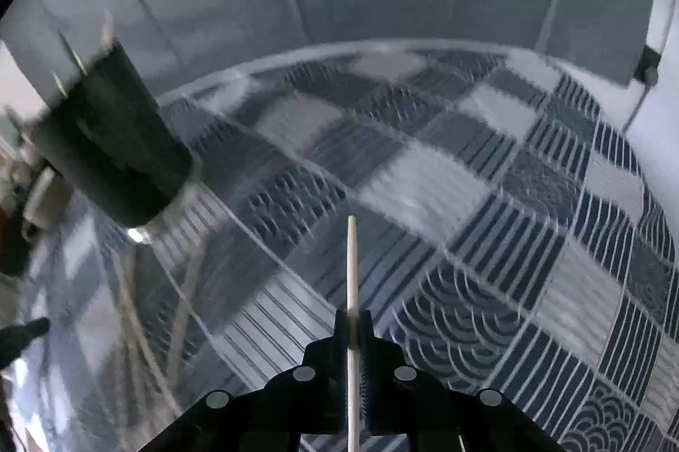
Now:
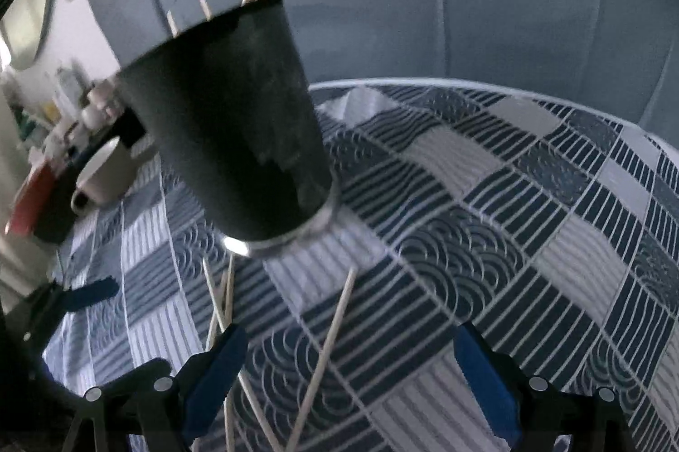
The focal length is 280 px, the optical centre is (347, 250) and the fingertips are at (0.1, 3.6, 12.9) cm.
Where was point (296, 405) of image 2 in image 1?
[173, 345]
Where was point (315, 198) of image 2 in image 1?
[173, 182]
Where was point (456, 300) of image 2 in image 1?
[276, 241]
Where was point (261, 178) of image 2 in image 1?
[125, 178]
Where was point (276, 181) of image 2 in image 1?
[137, 177]
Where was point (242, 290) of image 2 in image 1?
[140, 269]
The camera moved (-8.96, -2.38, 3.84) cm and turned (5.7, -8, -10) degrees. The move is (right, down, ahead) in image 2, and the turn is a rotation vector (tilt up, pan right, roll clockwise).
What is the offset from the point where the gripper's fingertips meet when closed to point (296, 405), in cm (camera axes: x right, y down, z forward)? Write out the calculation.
Same point in image 1: (173, 345)
Lens distortion: too large to triangulate
Depth by eye: about 14.4 cm
Right of the camera: about -3.0 cm
Down from the camera: about 9.1 cm
Offset = (right, down, depth) - fingertips = (-3.0, 9.1, 14.4) - (0.1, 3.6, 12.9) = (-3.1, 5.5, 1.5) cm
Between the fingers? no
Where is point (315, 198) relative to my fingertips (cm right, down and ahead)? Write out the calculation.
Same point in image 1: (173, 182)
Lens distortion: too large to triangulate
Depth by eye: about 19.5 cm
Right of the camera = (x - centre x) * depth / focal length = (315 - 347) * 19.5 / 280 = -2.2 cm
Down from the camera = (y - centre y) * depth / focal length = (198 - 250) * 19.5 / 280 = -3.6 cm
Offset = (right, down, depth) - fingertips = (-2.2, -3.6, 19.5) - (0.1, 3.6, 12.9) = (-2.3, -7.2, 6.6) cm
Between the fingers? no
